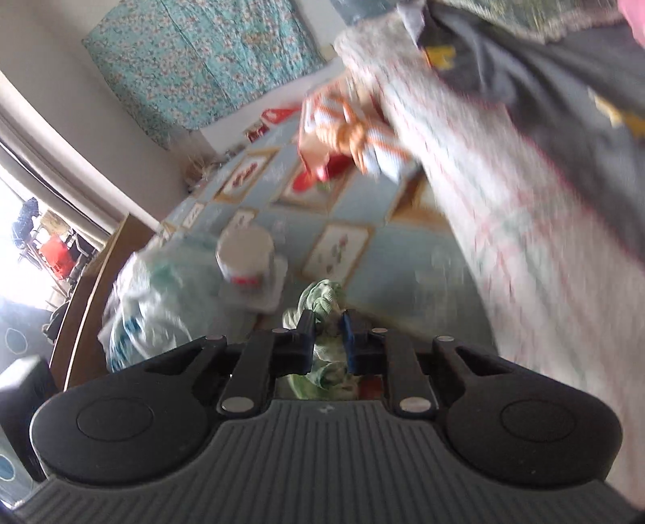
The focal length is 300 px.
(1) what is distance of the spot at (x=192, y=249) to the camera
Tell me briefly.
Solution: Maybe 12.0 inches.
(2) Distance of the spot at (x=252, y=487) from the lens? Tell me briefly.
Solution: I'd say 1.4 inches.
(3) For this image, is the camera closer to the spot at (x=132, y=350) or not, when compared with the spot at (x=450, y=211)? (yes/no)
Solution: No.
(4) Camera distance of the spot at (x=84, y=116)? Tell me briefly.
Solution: It's 49.6 inches away.
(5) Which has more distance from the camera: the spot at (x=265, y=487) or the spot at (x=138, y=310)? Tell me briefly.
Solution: It would be the spot at (x=138, y=310).
